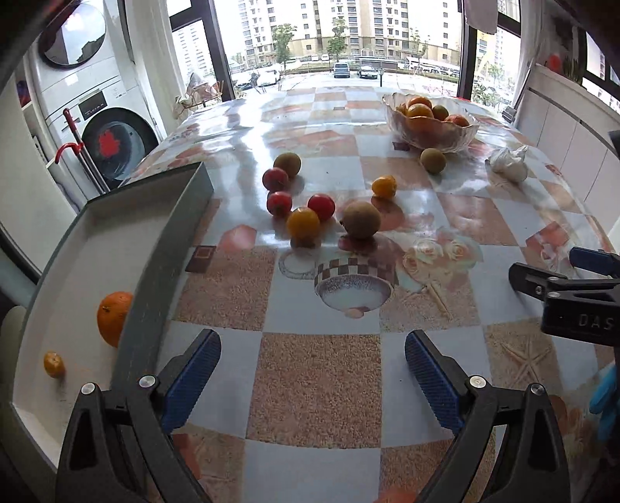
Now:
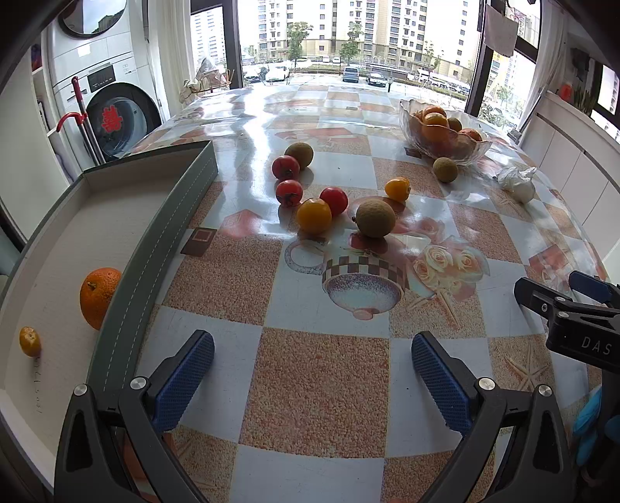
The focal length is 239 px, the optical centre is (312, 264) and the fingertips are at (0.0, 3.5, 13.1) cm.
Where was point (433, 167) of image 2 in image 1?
[421, 159]
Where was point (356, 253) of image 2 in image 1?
[345, 255]
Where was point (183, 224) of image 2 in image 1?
[184, 243]
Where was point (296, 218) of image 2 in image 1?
[287, 228]
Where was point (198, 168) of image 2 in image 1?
[194, 189]
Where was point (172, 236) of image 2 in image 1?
[175, 256]
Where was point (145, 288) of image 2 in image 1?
[155, 306]
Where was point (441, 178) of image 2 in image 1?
[429, 169]
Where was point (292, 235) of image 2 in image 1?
[286, 243]
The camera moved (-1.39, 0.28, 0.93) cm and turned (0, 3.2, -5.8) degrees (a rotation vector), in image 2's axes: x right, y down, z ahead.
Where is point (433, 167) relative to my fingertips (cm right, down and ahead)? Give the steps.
In image 1: (421, 159)
Lens distortion: too large to triangulate
Depth by eye ≈ 20.4 cm
Right of the camera ≈ 12.2 cm
Down from the camera ≈ -9.8 cm
Offset = (right, down, depth) - fingertips = (12.2, -9.8, 20.4) - (0.0, 3.5, 13.1) = (12.2, -13.3, 7.3) cm
Would the fingertips close on that exact spot? no
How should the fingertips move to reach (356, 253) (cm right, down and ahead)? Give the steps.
In image 1: (345, 255)
Lens distortion: small
Corrected for the turn = (345, 255) rotated by (0, -3.2, 5.8) degrees = (332, 258)
Parallax in x = 332 - 356 = -24 px
Pixels from centre = 332 - 312 = 20 px
Depth = (focal length * move right - pixels from centre * move ahead) / parallax = (239 * (-1.39) - 20 * 0.93) / (-24) = (-332.21 - 18.6) / (-24) = -350.81 / (-24) = 14.6 cm
Right of the camera = (x - centre x) * depth / focal length = (356 - 312) * 14.6 / 239 = 2.7 cm
Down from the camera = (y - centre y) * depth / focal length = (253 - 264) * 14.6 / 239 = -0.7 cm
Offset = (right, down, depth) - fingertips = (2.7, -0.7, 14.6) - (0.0, 3.5, 13.1) = (2.7, -4.2, 1.5) cm
Would the fingertips close on that exact spot? no
